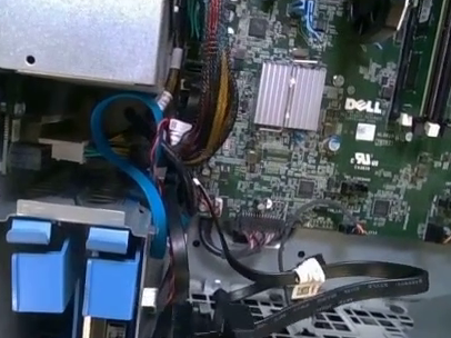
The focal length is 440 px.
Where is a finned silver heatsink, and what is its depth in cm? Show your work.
Position in the image: (291, 89)
Endpoints: (285, 128), (295, 63)
Span in the image = √((295 - 285)² + (128 - 63)²) = 66 px
True span ≈ 4.3 cm
Distance from the camera = focal length × true span / span in the image = 440 × 4.3 / 66 = 28.7 cm
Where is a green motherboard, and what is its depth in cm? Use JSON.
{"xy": [408, 181], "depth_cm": 31.6}
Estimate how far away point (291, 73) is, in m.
0.292
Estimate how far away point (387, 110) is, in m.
0.305
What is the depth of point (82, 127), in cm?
24.9
